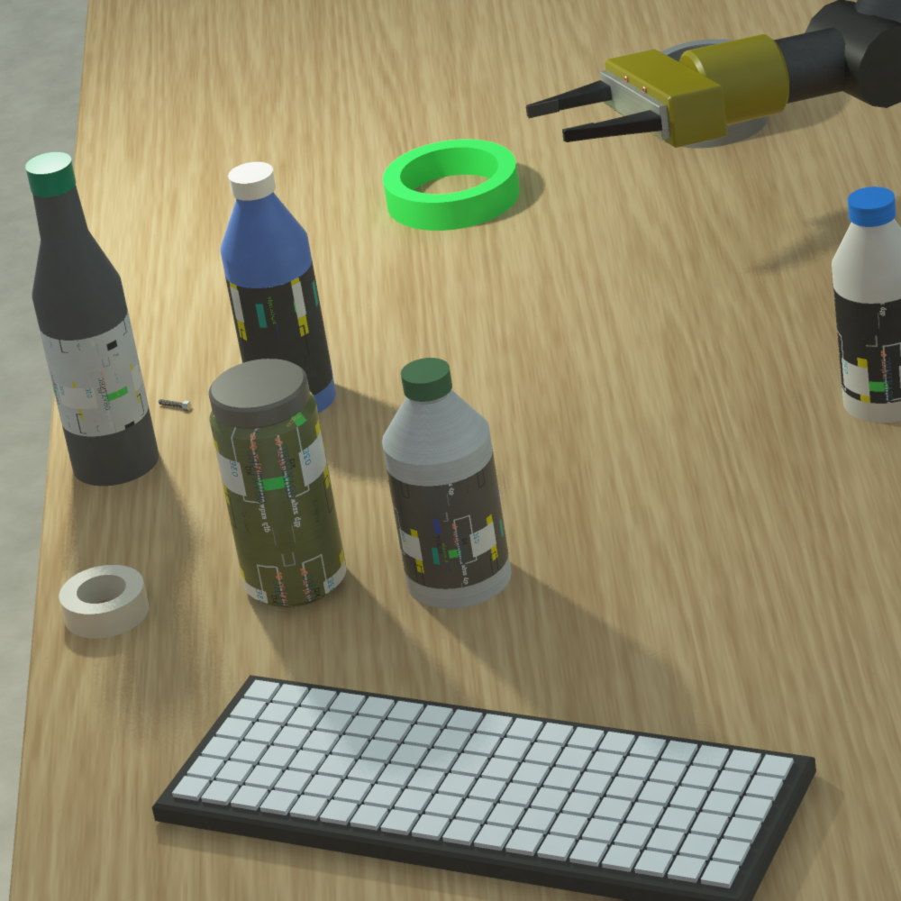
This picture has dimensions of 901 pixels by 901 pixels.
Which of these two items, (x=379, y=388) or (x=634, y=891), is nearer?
(x=634, y=891)

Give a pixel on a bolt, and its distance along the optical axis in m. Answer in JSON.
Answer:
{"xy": [183, 405], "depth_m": 2.257}

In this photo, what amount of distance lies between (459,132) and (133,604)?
0.672m

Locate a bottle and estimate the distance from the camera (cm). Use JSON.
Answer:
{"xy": [87, 336], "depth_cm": 212.8}

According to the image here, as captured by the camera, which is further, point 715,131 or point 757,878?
point 715,131

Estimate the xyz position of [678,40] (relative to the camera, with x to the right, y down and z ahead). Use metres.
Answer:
(0.187, -0.338, 2.661)

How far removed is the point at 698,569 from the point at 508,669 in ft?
0.480

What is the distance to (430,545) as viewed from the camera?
1.987 meters

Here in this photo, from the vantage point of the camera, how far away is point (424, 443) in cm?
195.4

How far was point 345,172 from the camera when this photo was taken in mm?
2539

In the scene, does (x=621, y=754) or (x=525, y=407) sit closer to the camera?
(x=621, y=754)

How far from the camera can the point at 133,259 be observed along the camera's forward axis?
246.4 cm

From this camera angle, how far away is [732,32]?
2.658 m

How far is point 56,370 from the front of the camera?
215.1 centimetres

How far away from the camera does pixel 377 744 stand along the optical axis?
1873 millimetres

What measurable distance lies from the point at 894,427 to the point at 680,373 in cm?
16.8

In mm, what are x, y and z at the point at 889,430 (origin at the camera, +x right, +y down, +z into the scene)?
(287, -13, 2115)

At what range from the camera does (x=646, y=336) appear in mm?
2260

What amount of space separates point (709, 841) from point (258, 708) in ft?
1.008
